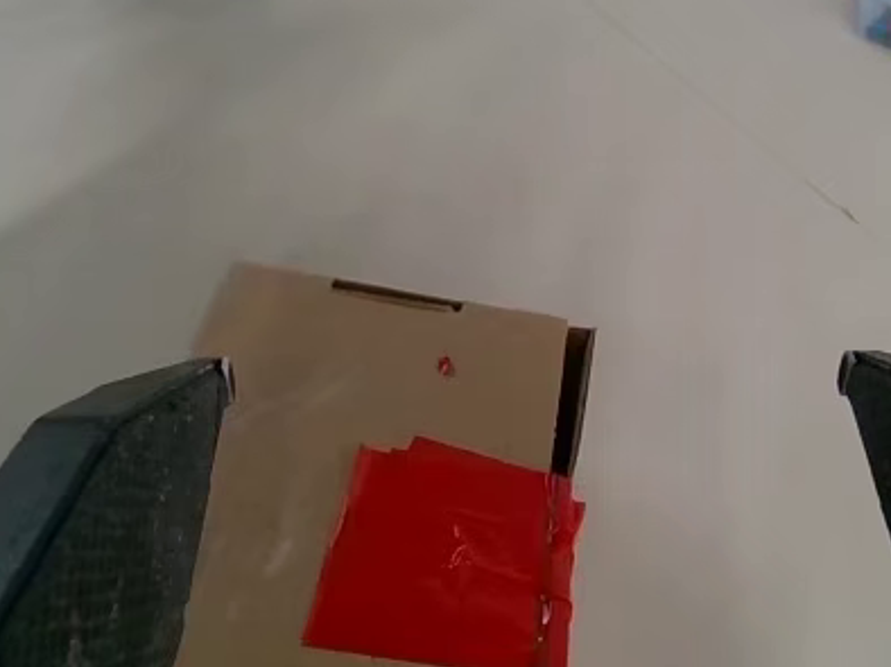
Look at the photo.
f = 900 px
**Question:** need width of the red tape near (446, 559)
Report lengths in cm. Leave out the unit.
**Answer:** 5.0

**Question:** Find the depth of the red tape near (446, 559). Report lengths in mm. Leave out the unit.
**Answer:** 184

